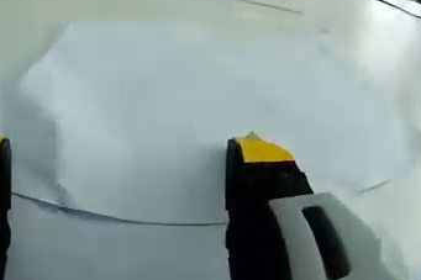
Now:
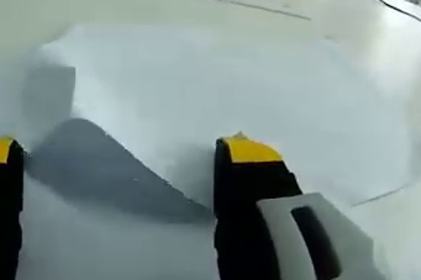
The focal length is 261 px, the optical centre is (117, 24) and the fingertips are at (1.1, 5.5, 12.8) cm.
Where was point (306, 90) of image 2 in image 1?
[303, 82]
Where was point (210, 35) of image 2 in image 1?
[207, 29]
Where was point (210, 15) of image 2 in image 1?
[205, 10]
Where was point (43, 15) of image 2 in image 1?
[38, 13]
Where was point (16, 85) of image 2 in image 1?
[8, 86]
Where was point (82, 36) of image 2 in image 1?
[75, 35]
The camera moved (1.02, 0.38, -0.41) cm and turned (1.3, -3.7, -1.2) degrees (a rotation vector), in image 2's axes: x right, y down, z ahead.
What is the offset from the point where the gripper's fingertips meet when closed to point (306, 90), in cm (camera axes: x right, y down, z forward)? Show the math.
Match in image 1: (303, 82)
Lens distortion: significant, but it mostly cancels in the depth
Without the rotation = (303, 82) rotated by (-1.3, 3.7, 1.2) degrees = (329, 96)
Parallax in x = 329 - 306 = 23 px
Pixels from centre = 329 - 117 = 212 px
Depth = (focal length · move right - pixels from centre · move ahead) / parallax = (261 · 1.02 - 212 · (-0.41)) / 23 = (266.22 - (-86.92)) / 23 = 353.14 / 23 = 15.4 cm
Right of the camera ≈ 14.3 cm
Down from the camera ≈ 5.0 cm
From the fingertips = (right, down, depth) - fingertips = (14.3, 5.0, 15.4) - (1.1, 5.5, 12.8) = (13.2, -0.5, 2.6) cm
Would closing now pinch that exact spot? no
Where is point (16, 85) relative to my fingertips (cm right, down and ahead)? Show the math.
Match in image 1: (8, 86)
Lens distortion: too large to triangulate
Estimated depth ≈ 17.1 cm
Right of the camera ≈ -7.2 cm
Down from the camera ≈ 4.3 cm
From the fingertips = (right, down, depth) - fingertips = (-7.2, 4.3, 17.1) - (1.1, 5.5, 12.8) = (-8.3, -1.2, 4.3) cm
Would closing now pinch that exact spot? no
